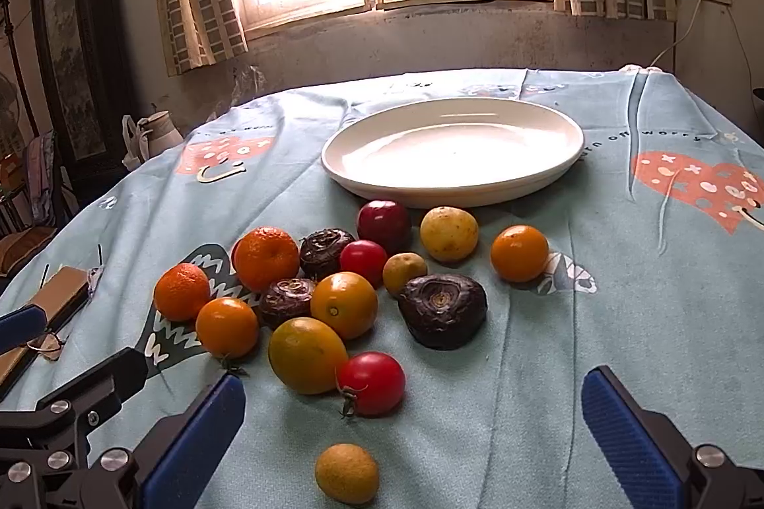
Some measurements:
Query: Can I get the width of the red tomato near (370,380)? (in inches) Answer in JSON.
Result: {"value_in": 1.2}
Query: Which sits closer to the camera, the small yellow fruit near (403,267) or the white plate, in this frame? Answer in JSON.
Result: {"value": "small yellow fruit"}
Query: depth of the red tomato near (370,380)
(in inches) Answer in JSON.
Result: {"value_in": 7.0}
